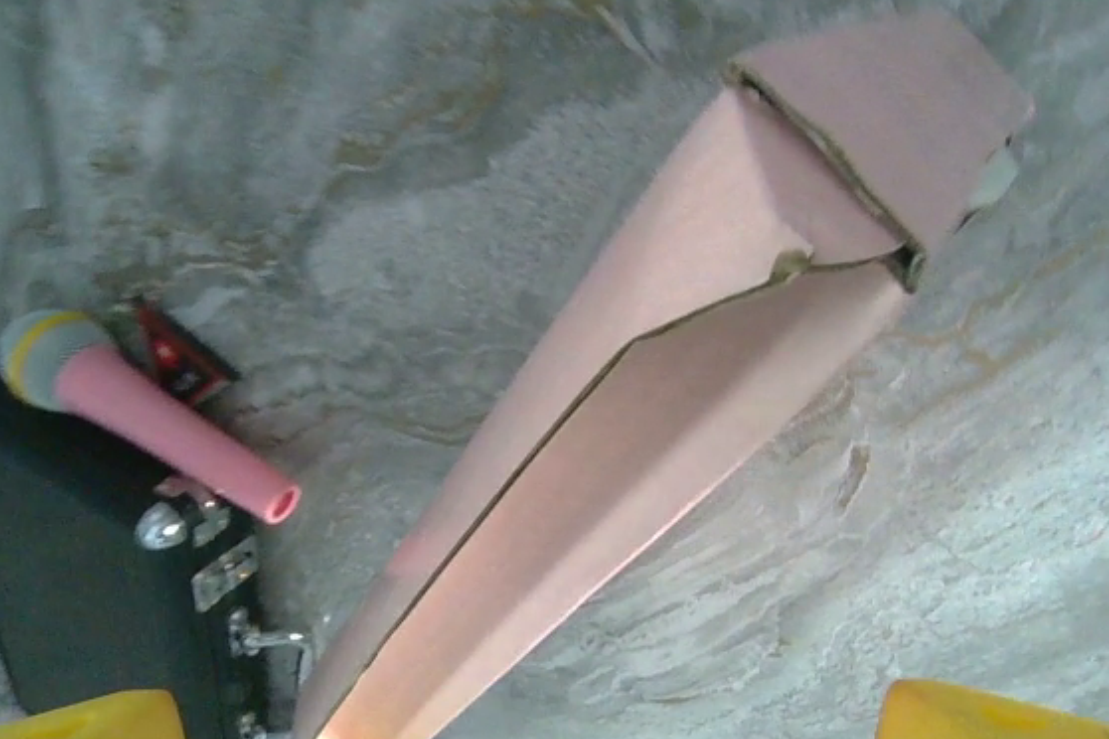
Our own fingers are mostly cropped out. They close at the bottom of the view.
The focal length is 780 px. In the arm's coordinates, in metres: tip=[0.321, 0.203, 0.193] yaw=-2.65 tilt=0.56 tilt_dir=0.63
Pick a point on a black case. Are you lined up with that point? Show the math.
Black case: at (94, 614)
Going straight down, the gripper lands at: (846, 293)
Error right in the image ≈ -0.341 m
Error up in the image ≈ -0.218 m
Image right, in the arm's axes = (cos(yaw), sin(yaw)) = (cos(-2.65), sin(-2.65)) = (-0.882, -0.472)
Image up, in the arm's axes = (-sin(yaw), cos(yaw)) = (0.472, -0.882)
Move = error right * image right + error up * image up = -0.341 * (-0.882, -0.472) + (-0.218) * (0.472, -0.882) = (0.198, 0.353) m
Goal = tip + move = (0.321, 0.203) + (0.198, 0.353) = (0.519, 0.556) m
Distance to move = sqrt(0.198^2 + 0.353^2) = 0.405 m
Lined up (within 0.02 m)? 0.405 >= 0.02, so no
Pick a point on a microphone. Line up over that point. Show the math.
Microphone: at (58, 360)
Going straight down, the gripper lands at: (846, 293)
Error right in the image ≈ -0.346 m
Error up in the image ≈ -0.076 m
Image right, in the arm's axes = (cos(yaw), sin(yaw)) = (cos(-2.65), sin(-2.65)) = (-0.882, -0.472)
Image up, in the arm's axes = (-sin(yaw), cos(yaw)) = (0.472, -0.882)
Move = error right * image right + error up * image up = -0.346 * (-0.882, -0.472) + (-0.076) * (0.472, -0.882) = (0.269, 0.230) m
Goal = tip + move = (0.321, 0.203) + (0.269, 0.230) = (0.590, 0.433) m
Distance to move = sqrt(0.269^2 + 0.230^2) = 0.354 m
Lined up before moving (within 0.02 m)? 0.354 >= 0.02, so no
